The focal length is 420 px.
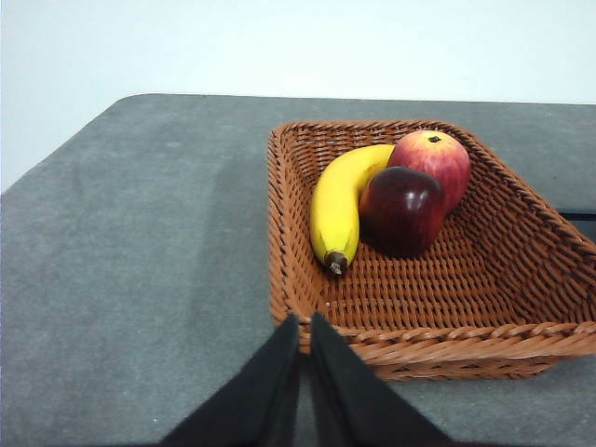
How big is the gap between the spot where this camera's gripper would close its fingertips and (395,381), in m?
0.144

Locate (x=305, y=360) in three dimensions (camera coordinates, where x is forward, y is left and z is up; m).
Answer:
(0.243, -0.001, -0.079)

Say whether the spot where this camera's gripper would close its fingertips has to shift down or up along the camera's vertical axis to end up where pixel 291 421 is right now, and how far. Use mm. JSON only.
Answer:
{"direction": "down", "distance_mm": 21}

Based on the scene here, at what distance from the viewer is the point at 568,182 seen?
18.56 inches

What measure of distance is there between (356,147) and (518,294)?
21.2 centimetres

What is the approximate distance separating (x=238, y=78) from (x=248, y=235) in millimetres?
413

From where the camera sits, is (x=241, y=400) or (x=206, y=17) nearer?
(x=241, y=400)

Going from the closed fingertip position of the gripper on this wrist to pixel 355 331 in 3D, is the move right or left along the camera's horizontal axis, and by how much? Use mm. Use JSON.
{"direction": "right", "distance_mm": 22}

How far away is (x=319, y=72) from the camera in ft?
2.255

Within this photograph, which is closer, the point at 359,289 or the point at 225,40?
the point at 359,289

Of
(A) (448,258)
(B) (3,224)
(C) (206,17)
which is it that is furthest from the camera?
(C) (206,17)

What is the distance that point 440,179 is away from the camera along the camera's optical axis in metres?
0.332

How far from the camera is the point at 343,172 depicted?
35.4 centimetres

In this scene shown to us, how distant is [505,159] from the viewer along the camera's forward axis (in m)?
0.517

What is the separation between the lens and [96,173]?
1.492ft

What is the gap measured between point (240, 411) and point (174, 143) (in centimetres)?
49.6

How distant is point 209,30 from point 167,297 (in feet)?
1.629

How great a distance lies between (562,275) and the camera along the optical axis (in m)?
0.259

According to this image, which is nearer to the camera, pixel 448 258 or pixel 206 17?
pixel 448 258

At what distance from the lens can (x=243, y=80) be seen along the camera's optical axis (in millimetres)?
692

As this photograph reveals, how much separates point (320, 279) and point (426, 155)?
13.4cm

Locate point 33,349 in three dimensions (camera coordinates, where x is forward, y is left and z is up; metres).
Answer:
(0.256, 0.164, -0.076)

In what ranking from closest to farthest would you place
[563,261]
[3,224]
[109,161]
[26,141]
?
1. [563,261]
2. [3,224]
3. [109,161]
4. [26,141]

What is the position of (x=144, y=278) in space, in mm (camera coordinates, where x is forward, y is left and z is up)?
(313, 118, -41)

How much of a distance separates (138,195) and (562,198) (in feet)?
1.411

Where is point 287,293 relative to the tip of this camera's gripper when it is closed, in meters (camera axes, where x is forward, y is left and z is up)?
(0.089, 0.010, -0.006)

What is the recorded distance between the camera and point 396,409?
0.245 ft
